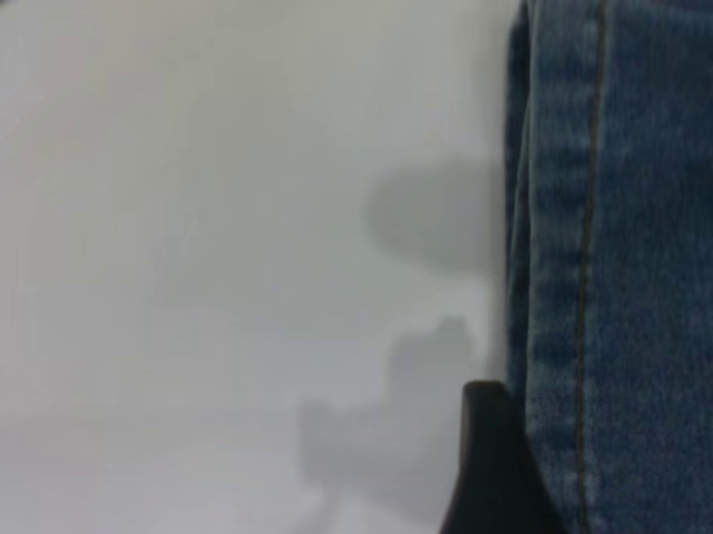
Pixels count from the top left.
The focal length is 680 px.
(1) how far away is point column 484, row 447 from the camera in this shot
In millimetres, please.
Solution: Close to 100 mm.
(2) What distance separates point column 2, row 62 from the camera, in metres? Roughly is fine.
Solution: Roughly 0.24 m.
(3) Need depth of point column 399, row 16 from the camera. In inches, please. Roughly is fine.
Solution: Point column 399, row 16 sits about 8 in away.
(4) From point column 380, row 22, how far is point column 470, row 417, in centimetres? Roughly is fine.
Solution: About 14 cm.
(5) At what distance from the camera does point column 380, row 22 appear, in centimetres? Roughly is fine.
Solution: It's about 21 cm away.
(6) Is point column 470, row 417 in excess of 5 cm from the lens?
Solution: yes
